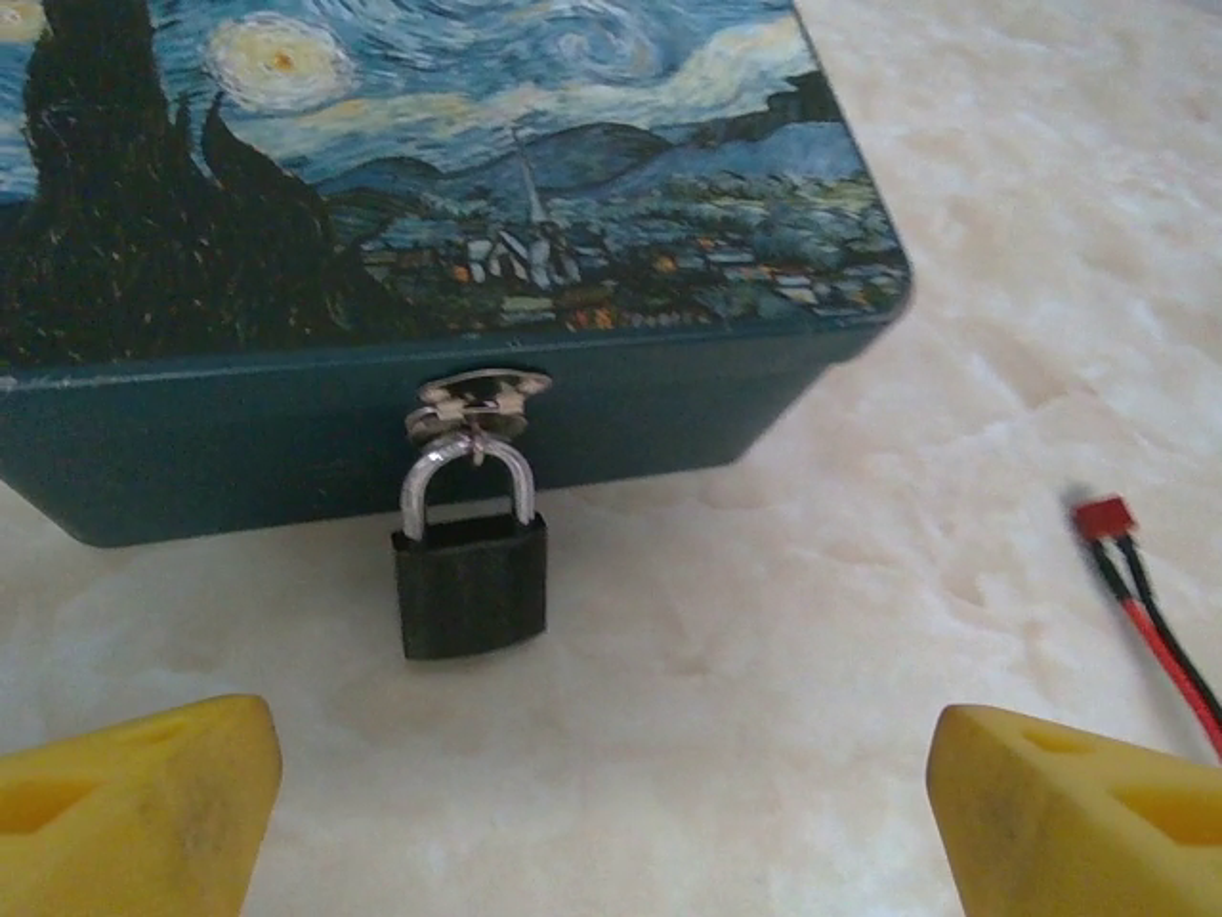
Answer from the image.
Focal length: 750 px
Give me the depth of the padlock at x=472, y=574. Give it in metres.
0.151 m, roughly.

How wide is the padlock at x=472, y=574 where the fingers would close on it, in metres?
Maybe 0.031 m.

